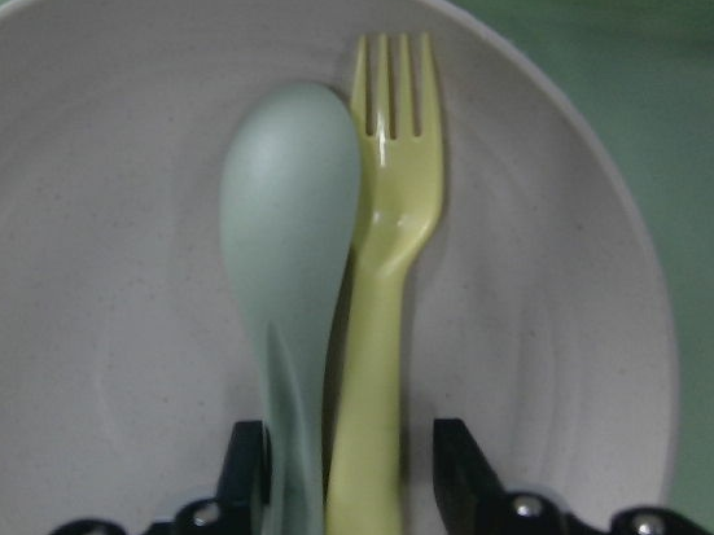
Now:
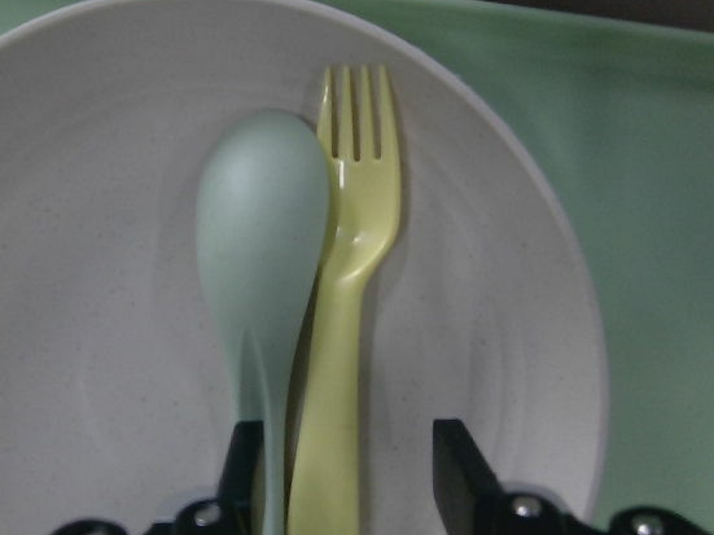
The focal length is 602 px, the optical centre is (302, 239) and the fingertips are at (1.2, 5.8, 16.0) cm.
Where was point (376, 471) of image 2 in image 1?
[418, 474]
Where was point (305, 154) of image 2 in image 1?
[336, 132]
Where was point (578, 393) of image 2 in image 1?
[642, 388]
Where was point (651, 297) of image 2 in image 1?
[712, 283]
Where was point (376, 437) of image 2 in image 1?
[417, 437]
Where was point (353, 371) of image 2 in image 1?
[393, 367]
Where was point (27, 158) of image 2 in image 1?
[35, 141]
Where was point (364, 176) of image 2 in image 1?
[402, 155]
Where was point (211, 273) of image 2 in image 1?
[238, 263]
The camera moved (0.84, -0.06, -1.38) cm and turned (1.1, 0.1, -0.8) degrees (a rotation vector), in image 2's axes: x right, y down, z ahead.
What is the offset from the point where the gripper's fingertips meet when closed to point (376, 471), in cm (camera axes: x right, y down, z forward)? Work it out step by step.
Same point in image 1: (418, 474)
Lens distortion: small
Without the rotation = (418, 474) rotated by (-1.1, -0.1, 0.8) degrees = (414, 489)
Disparity in x = 414 − 376 = 38 px
Pixels from centre = 414 − 302 = 112 px
Depth = (focal length × move right − pixels from centre × move ahead) / disparity = (602 × 0.84 − 112 × (-1.38)) / 38 = (505.68 − (-154.56)) / 38 = 660.24 / 38 = 17.4 cm
Right of the camera = (x − centre x) × depth / focal length = (376 − 302) × 17.4 / 602 = 2.1 cm
Down from the camera = (y − centre y) × depth / focal length = (471 − 239) × 17.4 / 602 = 6.7 cm
Offset = (right, down, depth) − fingertips = (2.1, 6.7, 17.4) − (1.2, 5.8, 16.0) = (0.9, 0.9, 1.4) cm
Between the fingers? maybe
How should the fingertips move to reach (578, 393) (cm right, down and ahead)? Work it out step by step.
Same point in image 1: (642, 388)
Lens distortion: small
Without the rotation = (642, 388) rotated by (-1.1, -0.1, 0.8) degrees = (640, 405)
Disparity in x = 640 − 578 = 62 px
Pixels from centre = 640 − 302 = 338 px
Depth = (focal length × move right − pixels from centre × move ahead) / disparity = (602 × 0.84 − 338 × (-1.38)) / 62 = (505.68 − (-466.44)) / 62 = 972.12 / 62 = 15.7 cm
Right of the camera = (x − centre x) × depth / focal length = (578 − 302) × 15.7 / 602 = 7.2 cm
Down from the camera = (y − centre y) × depth / focal length = (393 − 239) × 15.7 / 602 = 4.0 cm
Offset = (right, down, depth) − fingertips = (7.2, 4.0, 15.7) − (1.2, 5.8, 16.0) = (6.0, -1.8, -0.3) cm
Between the fingers? no
